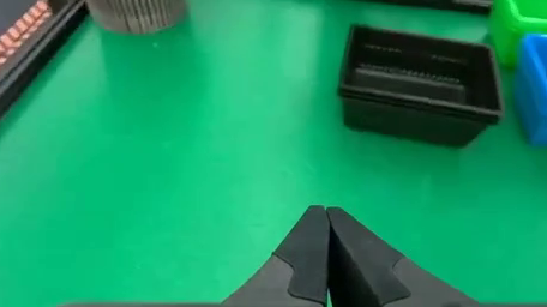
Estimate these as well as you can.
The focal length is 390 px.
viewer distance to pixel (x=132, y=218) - 344 mm
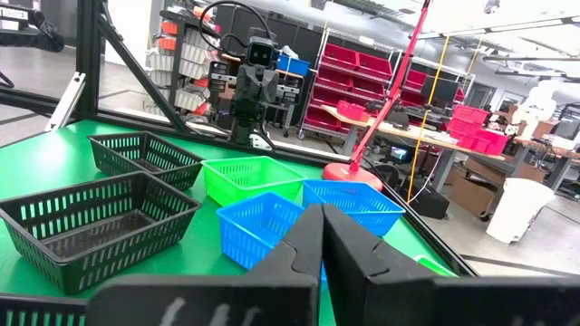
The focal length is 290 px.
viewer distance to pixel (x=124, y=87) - 4131 mm
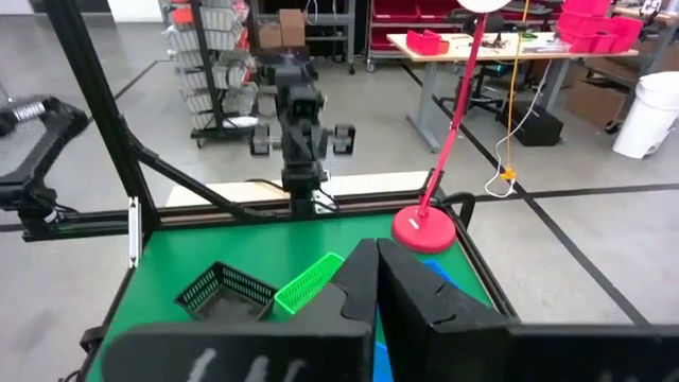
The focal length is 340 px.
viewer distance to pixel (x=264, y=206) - 868 mm
